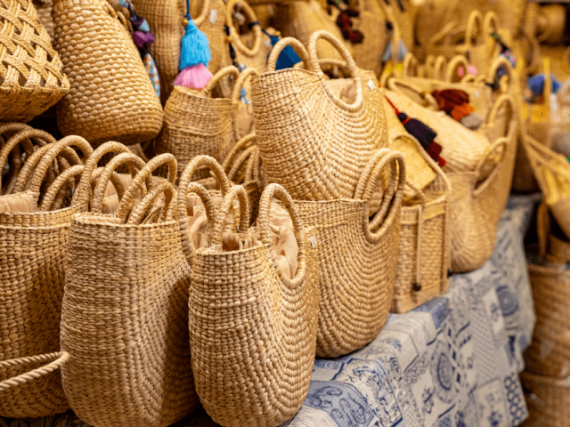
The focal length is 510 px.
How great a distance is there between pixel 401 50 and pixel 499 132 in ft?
1.91

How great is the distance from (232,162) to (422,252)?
59cm

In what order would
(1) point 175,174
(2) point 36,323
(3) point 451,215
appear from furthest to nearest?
1. (3) point 451,215
2. (1) point 175,174
3. (2) point 36,323

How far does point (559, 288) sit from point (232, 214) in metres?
1.91

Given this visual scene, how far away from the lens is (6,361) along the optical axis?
0.71 m

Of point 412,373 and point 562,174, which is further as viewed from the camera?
point 562,174

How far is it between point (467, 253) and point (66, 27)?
1339mm

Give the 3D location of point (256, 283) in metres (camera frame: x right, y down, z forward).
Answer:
(-0.04, 0.10, 0.75)

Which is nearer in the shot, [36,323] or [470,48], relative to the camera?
[36,323]

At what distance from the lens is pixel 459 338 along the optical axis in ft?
4.90

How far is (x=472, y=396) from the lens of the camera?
1.50 metres

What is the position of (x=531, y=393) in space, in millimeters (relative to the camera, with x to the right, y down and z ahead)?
(1091, 799, 2238)

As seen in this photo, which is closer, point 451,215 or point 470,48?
point 451,215

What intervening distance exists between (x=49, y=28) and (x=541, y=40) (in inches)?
129

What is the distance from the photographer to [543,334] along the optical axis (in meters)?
2.28

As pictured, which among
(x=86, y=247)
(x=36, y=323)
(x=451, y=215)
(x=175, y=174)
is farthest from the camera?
(x=451, y=215)

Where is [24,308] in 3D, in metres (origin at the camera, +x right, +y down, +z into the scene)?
(-0.42, 0.15, 0.81)

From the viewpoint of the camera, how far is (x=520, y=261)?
2232 millimetres

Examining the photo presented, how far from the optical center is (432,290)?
1.47 meters

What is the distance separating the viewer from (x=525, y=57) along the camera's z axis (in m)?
3.25

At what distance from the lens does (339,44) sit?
121 cm

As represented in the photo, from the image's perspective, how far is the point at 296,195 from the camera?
1.08m

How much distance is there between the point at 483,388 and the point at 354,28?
4.90 ft
